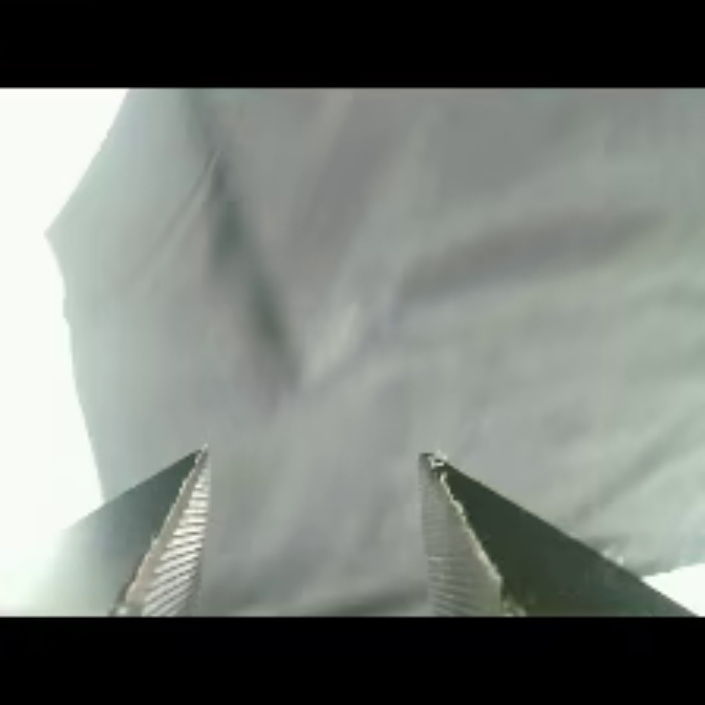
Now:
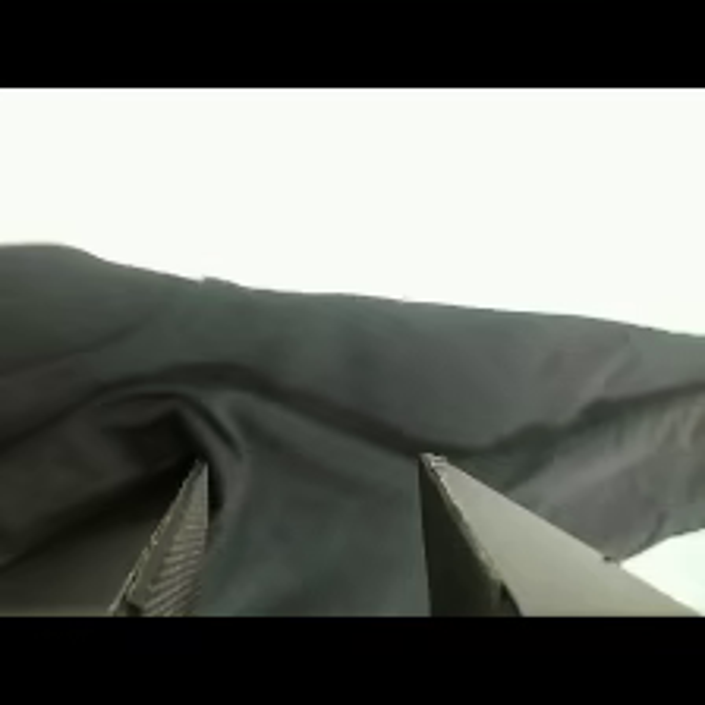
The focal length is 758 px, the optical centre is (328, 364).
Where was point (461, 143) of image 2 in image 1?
out of view
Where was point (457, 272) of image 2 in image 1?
out of view
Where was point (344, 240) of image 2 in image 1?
out of view
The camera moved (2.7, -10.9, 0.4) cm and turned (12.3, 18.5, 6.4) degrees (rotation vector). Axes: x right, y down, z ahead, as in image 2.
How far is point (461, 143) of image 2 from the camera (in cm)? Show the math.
In image 1: out of view, so can't triangulate
Depth by eye ≈ 25.0 cm
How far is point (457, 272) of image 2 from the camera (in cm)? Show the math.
In image 1: out of view, so can't triangulate
Depth by eye ≈ 27.3 cm
